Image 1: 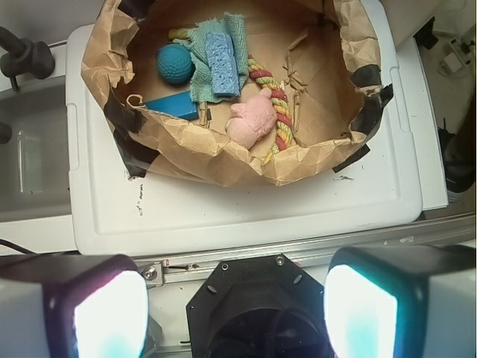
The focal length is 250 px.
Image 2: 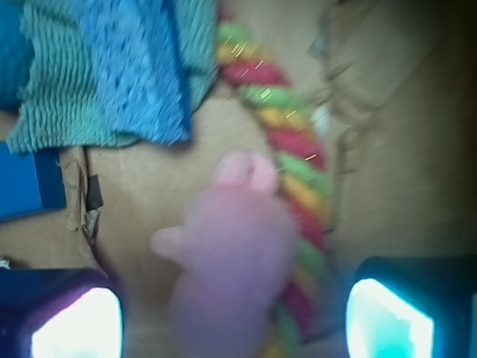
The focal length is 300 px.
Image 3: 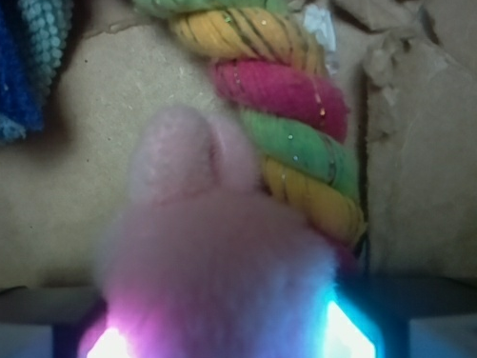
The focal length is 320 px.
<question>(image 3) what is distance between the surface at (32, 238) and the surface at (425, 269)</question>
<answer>Approximately 78 mm.</answer>
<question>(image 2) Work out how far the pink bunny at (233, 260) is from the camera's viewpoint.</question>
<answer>Approximately 97 mm.</answer>
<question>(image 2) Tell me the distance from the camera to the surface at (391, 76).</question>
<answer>Approximately 121 mm.</answer>
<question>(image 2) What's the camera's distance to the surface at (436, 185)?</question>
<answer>Approximately 124 mm.</answer>
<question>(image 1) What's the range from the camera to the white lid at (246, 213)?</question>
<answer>Approximately 278 mm.</answer>
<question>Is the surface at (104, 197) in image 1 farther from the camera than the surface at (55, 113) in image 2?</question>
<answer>Yes.</answer>
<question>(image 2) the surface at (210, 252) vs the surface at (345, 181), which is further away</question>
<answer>The surface at (345, 181).</answer>
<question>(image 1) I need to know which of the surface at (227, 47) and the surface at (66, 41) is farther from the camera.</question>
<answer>The surface at (66, 41).</answer>
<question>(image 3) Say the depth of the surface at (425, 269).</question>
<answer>Approximately 63 mm.</answer>
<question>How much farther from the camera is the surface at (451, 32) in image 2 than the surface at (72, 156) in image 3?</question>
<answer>64 mm.</answer>
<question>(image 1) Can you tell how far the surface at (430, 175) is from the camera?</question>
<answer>Approximately 279 mm.</answer>
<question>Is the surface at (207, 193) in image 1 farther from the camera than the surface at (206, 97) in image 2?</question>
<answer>Yes.</answer>
